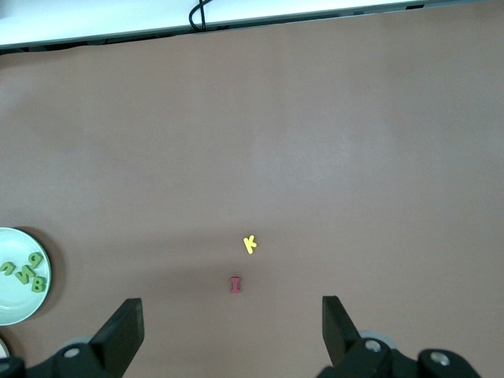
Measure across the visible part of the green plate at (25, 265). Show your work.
Real size ≈ 16.3 cm
Edges: (25, 233), (25, 318)
Apparent size = 318 − 233 = 85 px
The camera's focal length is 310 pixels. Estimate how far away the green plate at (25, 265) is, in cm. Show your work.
Depth = focal length × real size / apparent size = 310 × 16.3 / 85 = 59.4 cm
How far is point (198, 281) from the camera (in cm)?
59.0
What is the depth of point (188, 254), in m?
0.590
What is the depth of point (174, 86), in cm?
58.4
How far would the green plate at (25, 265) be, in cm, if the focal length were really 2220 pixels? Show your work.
Depth = focal length × real size / apparent size = 2220 × 16.3 / 85 = 425.7 cm
